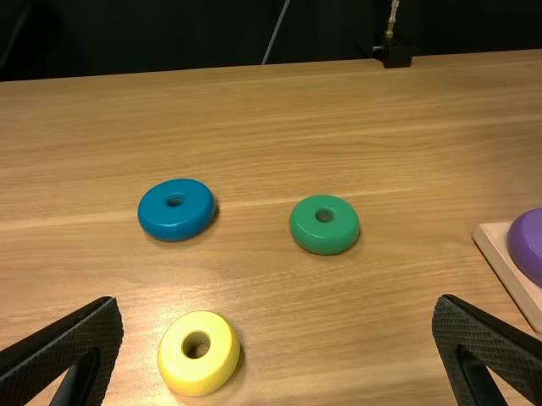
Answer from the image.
<question>What's the camera depth reading for point (431, 17) in inches? Just the number.</question>
<answer>23.4</answer>
<question>What's the camera depth reading for point (187, 369) in inches? Just the number.</question>
<answer>7.2</answer>
<question>What's the camera depth reading for point (329, 339) in inches? Just the number.</question>
<answer>8.4</answer>
<question>What's the camera depth reading for point (254, 386) in inches? Just the number.</question>
<answer>7.6</answer>
<question>What's the camera depth reading for point (456, 252) in inches? Just the number.</question>
<answer>10.4</answer>
<question>What's the camera depth reading for point (124, 390) in inches? Just the number.</question>
<answer>7.6</answer>
<question>For this image, determine the depth of point (260, 266). [inches] Just the number.</question>
<answer>10.2</answer>
